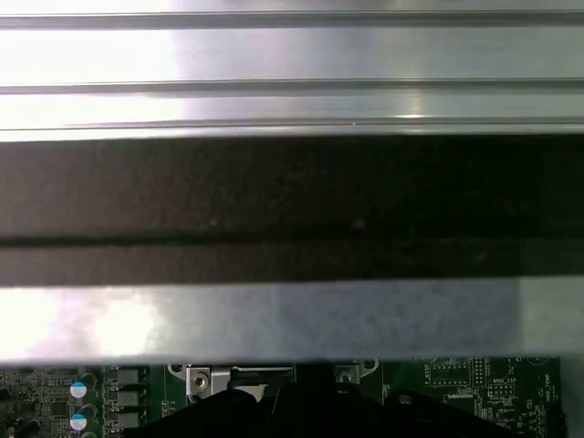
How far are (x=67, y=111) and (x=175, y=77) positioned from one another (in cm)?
6.5

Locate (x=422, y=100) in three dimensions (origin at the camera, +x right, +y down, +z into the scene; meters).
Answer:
(0.076, -0.071, 0.209)

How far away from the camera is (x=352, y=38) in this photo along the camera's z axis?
205 millimetres

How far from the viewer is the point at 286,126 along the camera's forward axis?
0.206 meters

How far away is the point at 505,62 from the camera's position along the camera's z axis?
20.8 centimetres

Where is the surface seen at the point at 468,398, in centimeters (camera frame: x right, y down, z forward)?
(8.9, 8.7, 17.8)

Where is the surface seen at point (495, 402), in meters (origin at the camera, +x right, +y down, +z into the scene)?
(0.102, 0.090, 0.178)

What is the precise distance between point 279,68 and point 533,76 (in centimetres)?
14.8

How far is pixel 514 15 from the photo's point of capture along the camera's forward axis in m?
0.205

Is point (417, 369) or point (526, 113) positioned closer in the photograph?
point (417, 369)

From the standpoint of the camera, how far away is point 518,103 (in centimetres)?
21.0

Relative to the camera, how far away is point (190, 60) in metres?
0.205

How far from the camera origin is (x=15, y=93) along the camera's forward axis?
0.666 feet

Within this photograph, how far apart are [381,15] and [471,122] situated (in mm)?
80

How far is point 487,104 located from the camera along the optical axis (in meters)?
0.210

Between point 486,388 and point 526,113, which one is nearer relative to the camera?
point 486,388

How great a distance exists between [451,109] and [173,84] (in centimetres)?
16.0

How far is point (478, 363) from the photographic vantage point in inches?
7.02

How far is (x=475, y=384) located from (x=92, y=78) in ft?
0.862

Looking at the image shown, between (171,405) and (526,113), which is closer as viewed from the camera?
(171,405)
